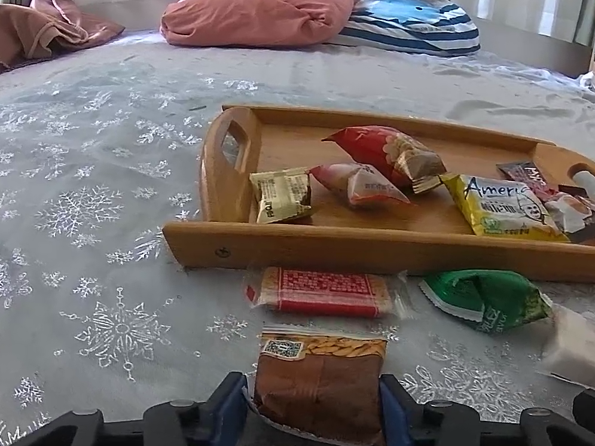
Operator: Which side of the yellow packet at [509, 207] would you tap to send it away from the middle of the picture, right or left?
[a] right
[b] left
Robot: b
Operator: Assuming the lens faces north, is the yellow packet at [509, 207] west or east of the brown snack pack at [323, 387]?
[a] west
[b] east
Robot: b
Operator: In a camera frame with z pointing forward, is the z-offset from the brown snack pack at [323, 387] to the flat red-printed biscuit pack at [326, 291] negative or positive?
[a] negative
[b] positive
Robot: b
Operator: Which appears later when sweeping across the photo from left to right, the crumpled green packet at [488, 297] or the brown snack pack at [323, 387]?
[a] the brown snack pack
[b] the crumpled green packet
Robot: b
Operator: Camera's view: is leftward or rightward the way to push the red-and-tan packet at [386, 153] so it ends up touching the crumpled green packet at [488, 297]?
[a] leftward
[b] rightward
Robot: b
